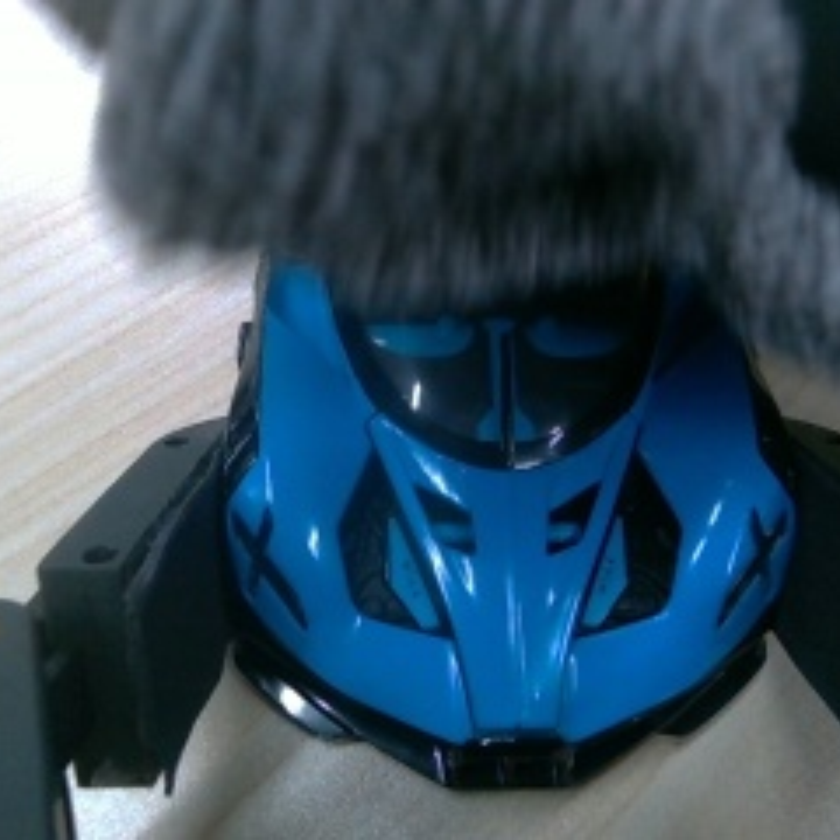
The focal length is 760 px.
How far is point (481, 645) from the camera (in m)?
0.07
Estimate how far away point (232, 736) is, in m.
0.09
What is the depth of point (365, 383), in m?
0.08
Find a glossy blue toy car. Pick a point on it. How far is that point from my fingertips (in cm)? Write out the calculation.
Where the fingertips would meet: pixel (488, 471), depth ≈ 11.4 cm
Glossy blue toy car: pixel (509, 516), depth ≈ 7.6 cm
Ahead = object depth − fingertip depth = 7.6 − 11.4 = -3.8 cm
Right of the fingertips ≈ -0.1 cm
Down from the fingertips ≈ 0.2 cm
Straight-line distance = √(ahead² + right² + down²) = √((-3.8)² + (-0.1)² + 0.2²) = 3.8 cm
